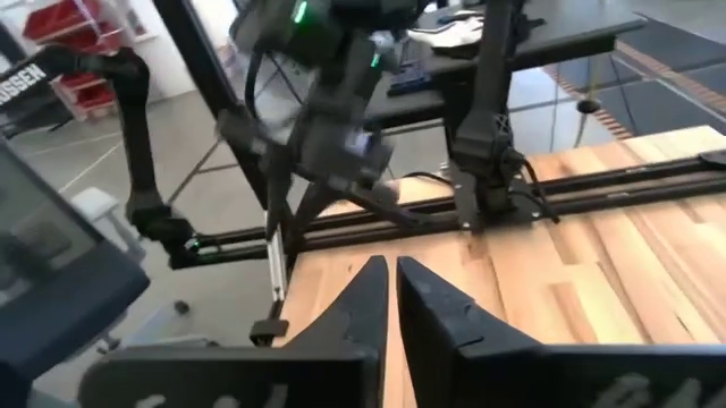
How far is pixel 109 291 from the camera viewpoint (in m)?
1.26

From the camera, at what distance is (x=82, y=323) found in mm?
1194

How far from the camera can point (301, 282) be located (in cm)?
63.3

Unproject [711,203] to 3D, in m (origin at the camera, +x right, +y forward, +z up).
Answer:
(0.519, 0.539, 0.005)

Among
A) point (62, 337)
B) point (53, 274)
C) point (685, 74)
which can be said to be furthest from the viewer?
point (685, 74)

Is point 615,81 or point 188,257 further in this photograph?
point 615,81

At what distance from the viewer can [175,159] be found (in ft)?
11.77

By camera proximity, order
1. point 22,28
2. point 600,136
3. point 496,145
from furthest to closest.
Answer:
point 22,28, point 600,136, point 496,145

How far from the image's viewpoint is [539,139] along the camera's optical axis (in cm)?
217.8

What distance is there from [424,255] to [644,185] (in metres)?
0.37

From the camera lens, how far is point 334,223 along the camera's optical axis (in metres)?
0.71

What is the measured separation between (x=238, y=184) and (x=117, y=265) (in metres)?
1.60

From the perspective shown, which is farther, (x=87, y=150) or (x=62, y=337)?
(x=87, y=150)

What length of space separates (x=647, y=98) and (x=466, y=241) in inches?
100.29

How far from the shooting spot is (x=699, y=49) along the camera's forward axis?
2684 millimetres

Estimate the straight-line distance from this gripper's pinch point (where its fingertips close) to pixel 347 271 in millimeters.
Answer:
524

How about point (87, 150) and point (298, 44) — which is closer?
point (298, 44)

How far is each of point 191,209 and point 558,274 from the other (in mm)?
2775

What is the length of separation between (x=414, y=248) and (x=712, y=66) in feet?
10.15

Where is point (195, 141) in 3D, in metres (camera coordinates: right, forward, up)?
(-1.714, 3.838, 0.687)

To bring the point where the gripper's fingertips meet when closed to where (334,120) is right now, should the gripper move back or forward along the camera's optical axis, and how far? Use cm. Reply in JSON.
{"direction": "forward", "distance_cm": 19.2}

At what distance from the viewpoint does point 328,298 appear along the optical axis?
23.18 inches

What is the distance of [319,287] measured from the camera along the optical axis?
61.2 centimetres

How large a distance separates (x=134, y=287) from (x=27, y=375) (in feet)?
1.19

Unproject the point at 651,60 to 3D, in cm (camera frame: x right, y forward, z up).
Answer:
(219.2, 274.3, 109.9)

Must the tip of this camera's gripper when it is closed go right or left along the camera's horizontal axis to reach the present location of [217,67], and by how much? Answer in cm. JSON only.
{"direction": "left", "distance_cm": 20.3}

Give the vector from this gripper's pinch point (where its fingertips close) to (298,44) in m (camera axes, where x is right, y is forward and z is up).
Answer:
(-0.059, 0.184, 0.148)
